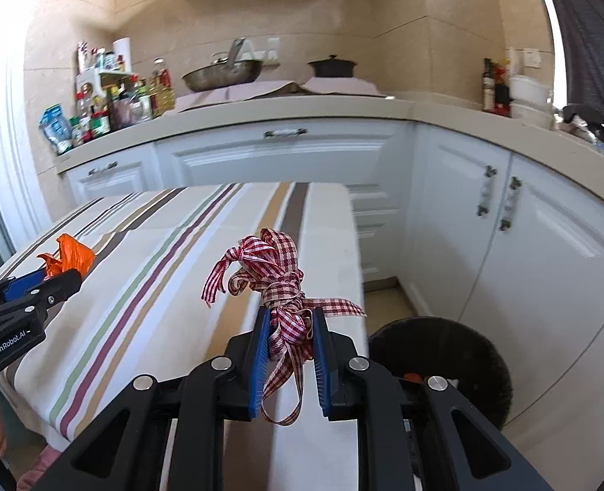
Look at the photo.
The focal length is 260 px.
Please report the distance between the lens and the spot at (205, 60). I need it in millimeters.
I'd say 939 millimeters.
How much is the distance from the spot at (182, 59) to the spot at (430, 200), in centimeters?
Close to 125.4 centimeters.
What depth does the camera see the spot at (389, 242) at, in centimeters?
Its depth is about 94.6 centimeters.
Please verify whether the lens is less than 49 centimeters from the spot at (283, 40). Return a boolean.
false
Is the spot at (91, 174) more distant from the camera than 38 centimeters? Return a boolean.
true
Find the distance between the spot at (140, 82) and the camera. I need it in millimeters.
I'd estimate 798 millimeters.
